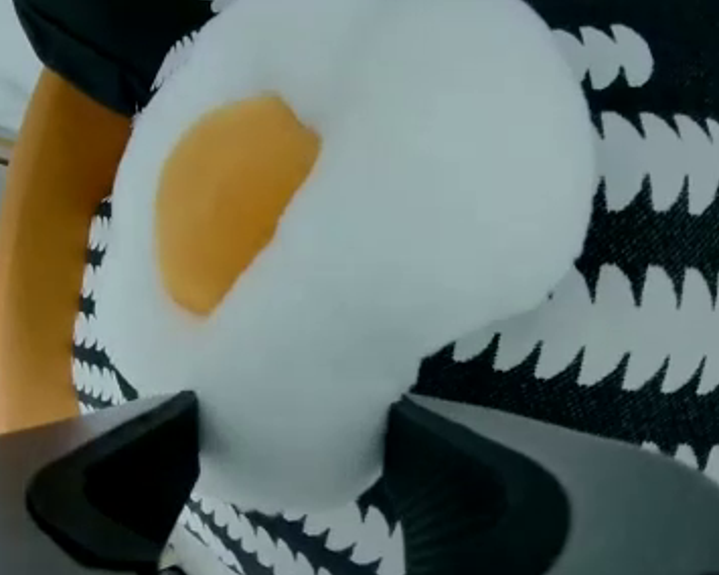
If I drew a straight line from the surface at (x=11, y=264) to the surface at (x=235, y=150), how long would it be? Measure in inches.
Answer: 15.0 inches
Does the gap between the lens and the surface at (x=92, y=387) exceed 7 inches?
Answer: yes
Tell me how far into the scene the surface at (x=122, y=41) sits, measured from the camera. Measure in inches.
Answer: 8.8 inches
Compute the depth of the surface at (x=235, y=150) in camera coordinates. Measure in inches.
Answer: 4.9 inches
